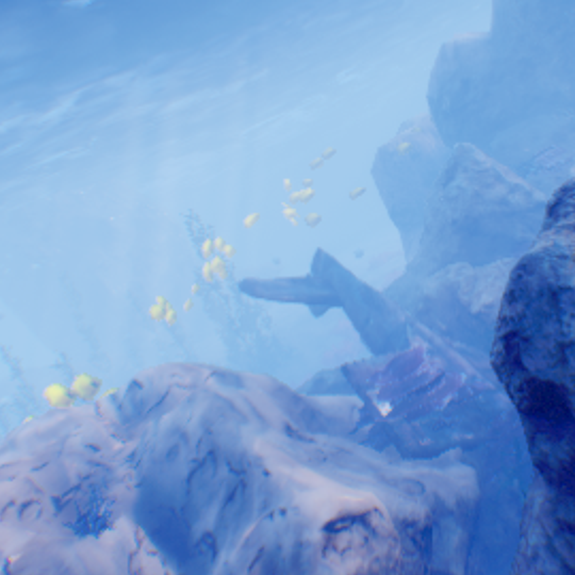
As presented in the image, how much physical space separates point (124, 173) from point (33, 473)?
41184mm

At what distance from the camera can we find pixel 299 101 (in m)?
52.0

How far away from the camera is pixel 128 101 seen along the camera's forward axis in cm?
3013

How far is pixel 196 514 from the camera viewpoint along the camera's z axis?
1025 cm

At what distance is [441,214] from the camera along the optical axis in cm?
1823

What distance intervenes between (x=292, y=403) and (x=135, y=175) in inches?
1709

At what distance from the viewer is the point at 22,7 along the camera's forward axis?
16.9 m

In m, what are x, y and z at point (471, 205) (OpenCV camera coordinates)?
(4.98, -2.23, 17.63)

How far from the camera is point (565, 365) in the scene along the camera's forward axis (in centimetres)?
459

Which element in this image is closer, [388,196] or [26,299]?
[388,196]

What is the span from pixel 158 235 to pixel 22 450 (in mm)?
39313

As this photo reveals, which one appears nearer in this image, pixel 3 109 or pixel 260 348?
pixel 3 109

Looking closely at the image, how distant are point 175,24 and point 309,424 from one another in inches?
601

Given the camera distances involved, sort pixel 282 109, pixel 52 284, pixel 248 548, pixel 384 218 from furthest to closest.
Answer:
pixel 384 218 > pixel 282 109 > pixel 52 284 > pixel 248 548

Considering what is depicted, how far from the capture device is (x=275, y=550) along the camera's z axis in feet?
28.0

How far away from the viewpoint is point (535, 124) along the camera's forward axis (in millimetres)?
20934

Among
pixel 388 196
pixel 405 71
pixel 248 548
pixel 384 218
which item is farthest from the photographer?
pixel 384 218

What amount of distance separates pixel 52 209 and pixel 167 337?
1065 cm

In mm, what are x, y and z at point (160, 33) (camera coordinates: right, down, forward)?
(-4114, -8581, 22782)

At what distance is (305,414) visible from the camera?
1296 centimetres

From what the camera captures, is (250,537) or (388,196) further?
(388,196)

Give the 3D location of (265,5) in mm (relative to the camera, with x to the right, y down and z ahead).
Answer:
(-791, -10428, 24285)

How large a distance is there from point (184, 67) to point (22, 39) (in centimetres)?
1011
